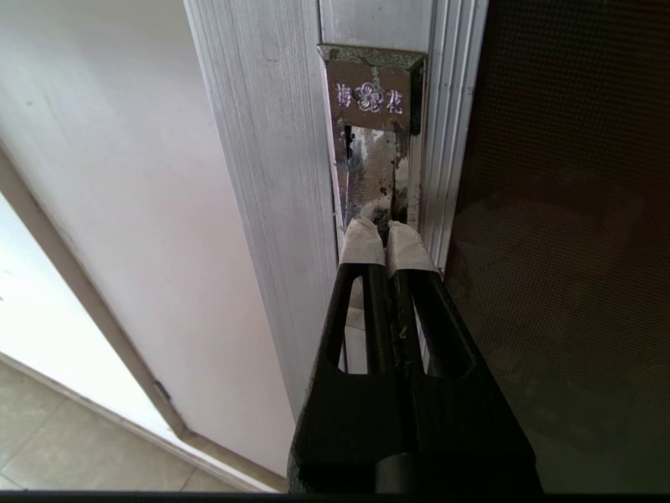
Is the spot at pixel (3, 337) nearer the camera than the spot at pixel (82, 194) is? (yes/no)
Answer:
no
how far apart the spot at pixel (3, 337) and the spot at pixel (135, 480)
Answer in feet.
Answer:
Looks like 2.3 ft.
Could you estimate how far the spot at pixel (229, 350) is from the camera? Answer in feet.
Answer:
Roughly 2.8 ft from the viewpoint.
